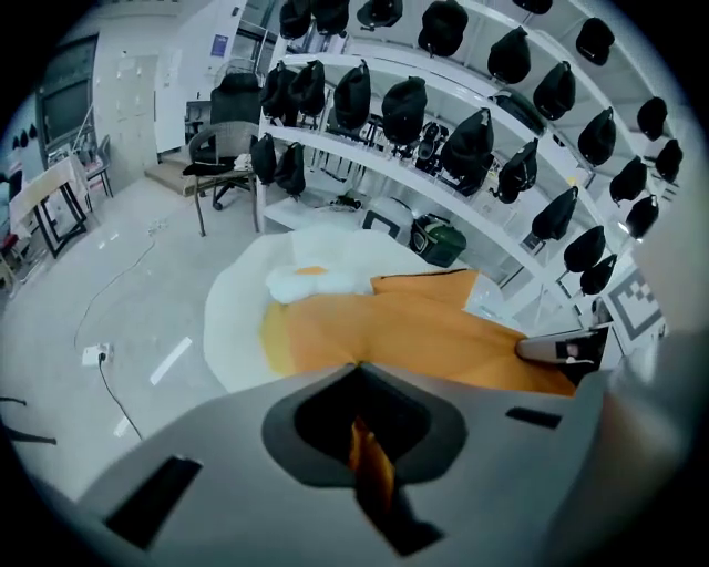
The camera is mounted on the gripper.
Quick one: depth of point (227, 269)? Tell me briefly.
=> Close to 495 mm.
Based on this photo, what's the distance between point (227, 269) and point (355, 237)? Answer in a sentence.
=> It comes to 523 mm.
Checking: how far is point (355, 237) from my camera right now? Answer in a sentence.
=> It's about 731 mm away.
